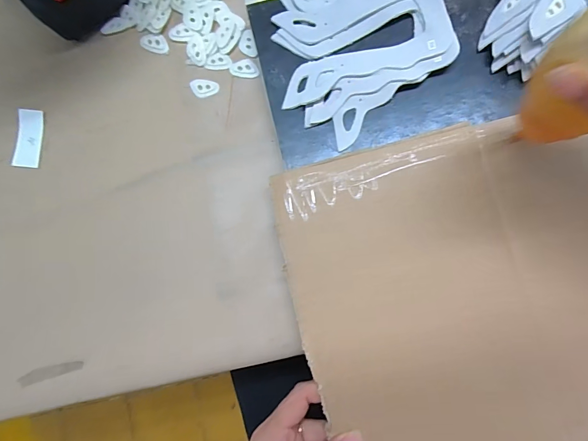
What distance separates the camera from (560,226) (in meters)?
0.260

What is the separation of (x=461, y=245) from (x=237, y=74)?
23.7 centimetres

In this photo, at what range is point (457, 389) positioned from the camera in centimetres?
25.8

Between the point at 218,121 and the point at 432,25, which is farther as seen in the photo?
the point at 218,121

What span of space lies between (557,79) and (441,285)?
0.157 meters

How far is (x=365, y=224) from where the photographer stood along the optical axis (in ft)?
0.909

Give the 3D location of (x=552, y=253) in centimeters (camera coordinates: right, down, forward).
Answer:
(19.3, 2.5, 25.9)

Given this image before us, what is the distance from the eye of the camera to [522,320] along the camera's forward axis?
25.7cm

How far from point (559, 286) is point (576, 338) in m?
0.038

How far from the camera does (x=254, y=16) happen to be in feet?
1.004

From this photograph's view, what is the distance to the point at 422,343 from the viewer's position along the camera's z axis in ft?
0.873

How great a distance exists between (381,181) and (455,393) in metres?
0.165

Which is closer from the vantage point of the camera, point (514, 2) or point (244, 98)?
point (514, 2)

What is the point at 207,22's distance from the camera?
33.1cm

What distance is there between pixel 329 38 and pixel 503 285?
0.235m

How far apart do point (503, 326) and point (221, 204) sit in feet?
0.799

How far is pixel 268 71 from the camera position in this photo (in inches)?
11.75

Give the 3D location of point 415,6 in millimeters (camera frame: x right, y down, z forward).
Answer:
(95, -168, 278)

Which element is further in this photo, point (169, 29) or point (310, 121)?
point (169, 29)

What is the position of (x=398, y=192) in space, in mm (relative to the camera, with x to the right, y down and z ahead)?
(81, -21, 275)

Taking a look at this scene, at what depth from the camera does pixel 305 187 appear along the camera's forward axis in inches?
11.18
